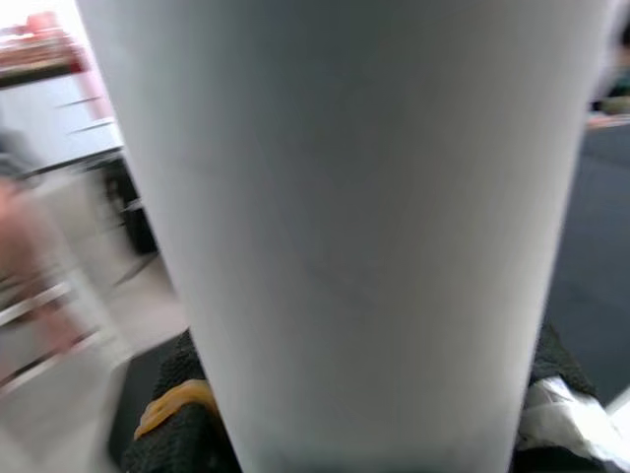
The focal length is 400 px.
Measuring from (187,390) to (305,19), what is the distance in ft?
0.19

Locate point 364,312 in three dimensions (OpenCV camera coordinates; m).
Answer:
(0.006, 0.010, 0.048)

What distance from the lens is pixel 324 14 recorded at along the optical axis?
36 mm

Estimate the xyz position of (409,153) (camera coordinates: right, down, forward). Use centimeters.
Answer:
(0.9, -0.8, 4.1)

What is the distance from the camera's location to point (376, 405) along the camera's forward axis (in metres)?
0.06

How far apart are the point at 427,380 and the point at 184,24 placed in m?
0.05

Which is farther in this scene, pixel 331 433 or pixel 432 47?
pixel 331 433

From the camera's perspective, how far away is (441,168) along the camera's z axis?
1.64 inches

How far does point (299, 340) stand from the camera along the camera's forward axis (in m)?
0.05

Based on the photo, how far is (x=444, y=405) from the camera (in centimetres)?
5.7

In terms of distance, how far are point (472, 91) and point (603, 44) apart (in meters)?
0.02

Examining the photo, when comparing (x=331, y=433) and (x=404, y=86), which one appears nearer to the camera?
(x=404, y=86)

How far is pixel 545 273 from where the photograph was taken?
0.183 feet

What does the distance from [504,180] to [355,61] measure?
0.069 feet

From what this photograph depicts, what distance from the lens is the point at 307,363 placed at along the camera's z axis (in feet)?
0.17

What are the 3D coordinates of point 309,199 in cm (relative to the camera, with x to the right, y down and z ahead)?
(-0.1, -0.3, 4.2)

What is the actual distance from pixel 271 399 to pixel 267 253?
24 mm

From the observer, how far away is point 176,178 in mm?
46

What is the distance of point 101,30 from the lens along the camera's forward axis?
4.2 cm
